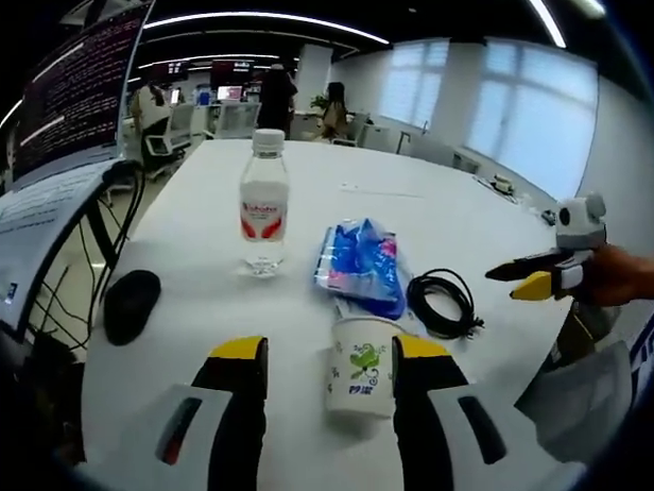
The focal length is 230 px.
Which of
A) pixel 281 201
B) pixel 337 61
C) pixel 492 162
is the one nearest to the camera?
pixel 281 201

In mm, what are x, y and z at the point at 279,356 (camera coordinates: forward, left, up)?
(194, 46, -107)

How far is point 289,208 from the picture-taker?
0.434 metres

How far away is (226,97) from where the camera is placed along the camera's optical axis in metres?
2.460

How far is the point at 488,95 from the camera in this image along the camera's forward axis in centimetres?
180.5

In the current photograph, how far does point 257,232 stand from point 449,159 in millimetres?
1848

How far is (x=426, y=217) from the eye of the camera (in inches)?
20.73

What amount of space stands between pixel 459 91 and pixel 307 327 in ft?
11.669

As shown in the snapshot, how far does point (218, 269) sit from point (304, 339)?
146mm

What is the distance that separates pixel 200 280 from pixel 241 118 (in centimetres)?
219.9

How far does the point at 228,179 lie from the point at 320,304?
1.373ft

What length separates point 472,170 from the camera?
220.4 centimetres

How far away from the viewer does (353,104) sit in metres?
4.793

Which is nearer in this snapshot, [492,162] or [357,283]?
[357,283]

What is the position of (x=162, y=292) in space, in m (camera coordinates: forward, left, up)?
(0.215, 0.199, -0.058)

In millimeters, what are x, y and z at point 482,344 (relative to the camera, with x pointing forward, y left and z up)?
(229, -211, -137)

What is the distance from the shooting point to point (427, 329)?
0.247 meters

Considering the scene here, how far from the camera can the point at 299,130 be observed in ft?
9.311

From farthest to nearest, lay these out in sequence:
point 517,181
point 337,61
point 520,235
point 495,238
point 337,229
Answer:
point 337,61 > point 517,181 > point 520,235 > point 495,238 > point 337,229

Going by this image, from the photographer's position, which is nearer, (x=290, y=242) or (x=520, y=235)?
(x=290, y=242)

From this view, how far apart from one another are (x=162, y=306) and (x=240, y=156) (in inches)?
24.21

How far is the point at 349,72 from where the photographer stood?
4812 mm

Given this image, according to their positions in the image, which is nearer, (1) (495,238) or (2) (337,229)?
(2) (337,229)
